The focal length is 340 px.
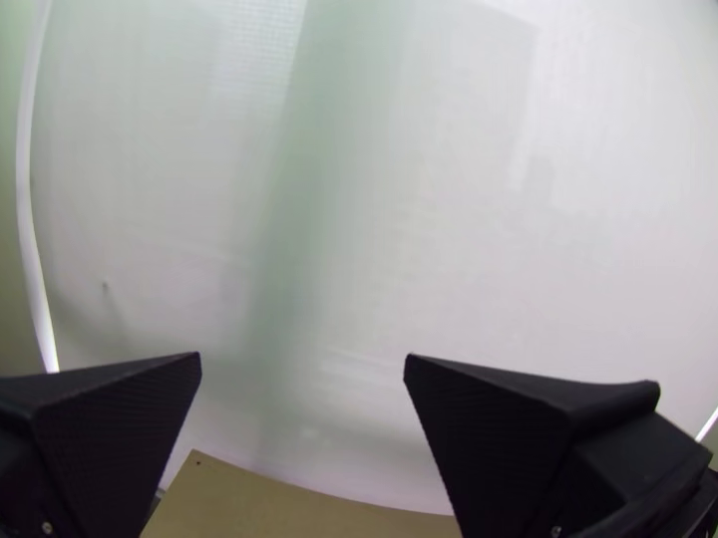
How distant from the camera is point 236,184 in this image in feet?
1.283

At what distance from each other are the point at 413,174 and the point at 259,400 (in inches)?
16.07

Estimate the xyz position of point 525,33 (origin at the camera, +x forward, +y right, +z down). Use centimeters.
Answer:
(30.9, 21.6, -28.0)

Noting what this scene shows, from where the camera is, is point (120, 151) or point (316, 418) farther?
point (316, 418)

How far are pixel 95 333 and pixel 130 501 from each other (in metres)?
0.617

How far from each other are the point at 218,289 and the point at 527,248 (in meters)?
0.414

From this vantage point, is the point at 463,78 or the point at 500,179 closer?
the point at 463,78

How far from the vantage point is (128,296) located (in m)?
0.454

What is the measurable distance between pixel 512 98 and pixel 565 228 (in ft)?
0.582

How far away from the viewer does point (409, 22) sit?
0.316 meters

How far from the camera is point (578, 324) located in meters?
0.438

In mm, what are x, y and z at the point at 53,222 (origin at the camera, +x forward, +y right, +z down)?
(414, -517, -86)

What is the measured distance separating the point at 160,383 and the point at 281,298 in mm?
376

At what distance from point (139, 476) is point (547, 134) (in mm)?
465

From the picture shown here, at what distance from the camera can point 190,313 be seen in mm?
459

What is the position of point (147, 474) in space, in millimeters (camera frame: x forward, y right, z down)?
(61, -50, 51)

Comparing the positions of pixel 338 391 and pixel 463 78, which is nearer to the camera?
pixel 463 78

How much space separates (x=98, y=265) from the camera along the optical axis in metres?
0.438

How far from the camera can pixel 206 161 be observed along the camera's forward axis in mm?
381

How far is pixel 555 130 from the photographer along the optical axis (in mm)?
351

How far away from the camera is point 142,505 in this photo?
5.7cm
